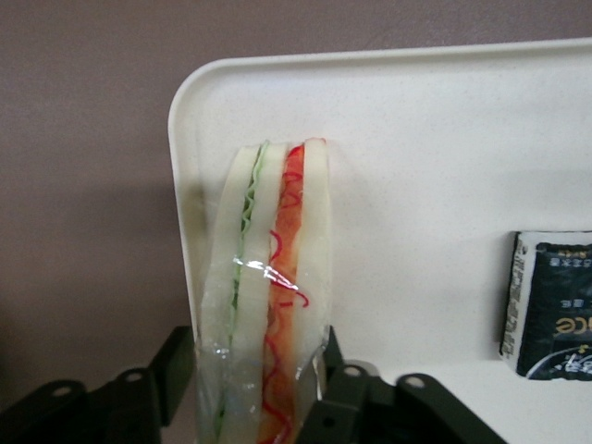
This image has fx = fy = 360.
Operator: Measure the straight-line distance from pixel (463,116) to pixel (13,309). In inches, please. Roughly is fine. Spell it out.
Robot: eleven inches
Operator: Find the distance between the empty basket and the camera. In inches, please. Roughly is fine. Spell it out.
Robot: not in view
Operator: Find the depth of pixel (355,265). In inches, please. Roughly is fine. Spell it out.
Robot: eight inches
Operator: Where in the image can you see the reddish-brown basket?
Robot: no reddish-brown basket in view
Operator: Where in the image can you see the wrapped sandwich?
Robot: (269,295)
